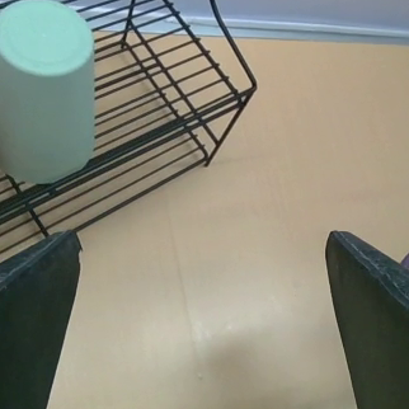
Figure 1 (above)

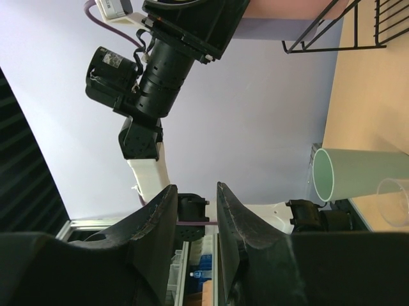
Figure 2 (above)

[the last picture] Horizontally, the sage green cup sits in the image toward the right.
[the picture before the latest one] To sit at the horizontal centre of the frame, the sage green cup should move right.
